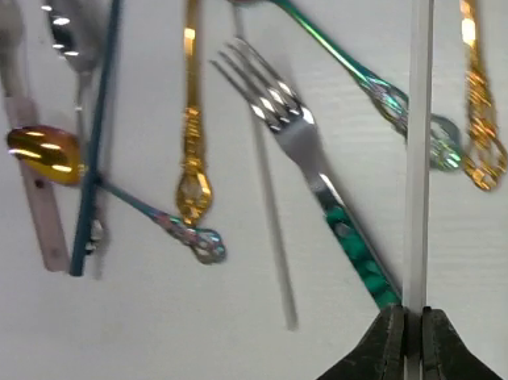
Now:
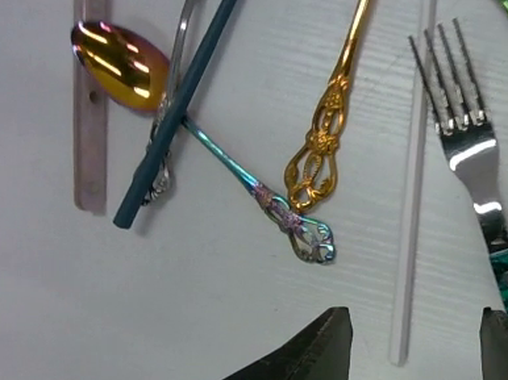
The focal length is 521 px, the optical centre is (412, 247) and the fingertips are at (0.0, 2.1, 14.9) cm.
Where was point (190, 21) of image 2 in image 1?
[84, 104]
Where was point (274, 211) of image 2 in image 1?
[175, 231]
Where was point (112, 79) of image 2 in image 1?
[39, 164]
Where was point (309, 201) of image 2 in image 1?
[197, 215]
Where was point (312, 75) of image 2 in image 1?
[175, 116]
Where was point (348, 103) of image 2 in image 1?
[203, 128]
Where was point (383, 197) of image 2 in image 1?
[247, 194]
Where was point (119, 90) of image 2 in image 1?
[48, 171]
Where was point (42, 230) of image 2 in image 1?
[33, 295]
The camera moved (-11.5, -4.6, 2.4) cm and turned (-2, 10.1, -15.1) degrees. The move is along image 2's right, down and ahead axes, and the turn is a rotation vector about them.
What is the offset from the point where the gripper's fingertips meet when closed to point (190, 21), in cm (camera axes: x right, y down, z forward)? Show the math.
Match in image 1: (84, 104)
Lens distortion: small
Without the rotation = (84, 104) rotated by (2, -10.1, 15.1) degrees = (-5, -43)
Disparity in x = -5 − 190 = -195 px
Pixels from centre = -5 − 412 = -417 px
Depth = (focal length × move right − pixels from centre × move ahead) ÷ disparity = (521 × (-11.5) − (-417) × 2.4) ÷ (-195) = (-5991.5 − (-1000.8)) ÷ (-195) = -4990.7 ÷ (-195) = 25.6 cm
Right of the camera ≈ -11.1 cm
Down from the camera ≈ -11.3 cm
Offset = (right, down, depth) − fingertips = (-11.1, -11.3, 25.6) − (0.0, 2.1, 14.9) = (-11.1, -13.4, 10.7) cm
If I closed now, would that point be between the fingertips? no
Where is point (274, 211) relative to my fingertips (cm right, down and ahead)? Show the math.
Match in image 1: (175, 231)
Lens distortion: small
Without the rotation = (175, 231) rotated by (2, -10.1, 15.1) degrees = (70, 130)
Disparity in x = 70 − 274 = -204 px
Pixels from centre = 70 − 412 = -342 px
Depth = (focal length × move right − pixels from centre × move ahead) ÷ disparity = (521 × (-11.5) − (-342) × 2.4) ÷ (-204) = (-5991.5 − (-820.8)) ÷ (-204) = -5170.7 ÷ (-204) = 25.3 cm
Right of the camera = (x − centre x) × depth ÷ focal length = (274 − 412) × 25.3 ÷ 521 = -6.7 cm
Down from the camera = (y − centre y) × depth ÷ focal length = (211 − 247) × 25.3 ÷ 521 = -1.7 cm
Offset = (right, down, depth) − fingertips = (-6.7, -1.7, 25.3) − (0.0, 2.1, 14.9) = (-6.7, -3.8, 10.4) cm
If I closed now, would that point be between the fingertips? no
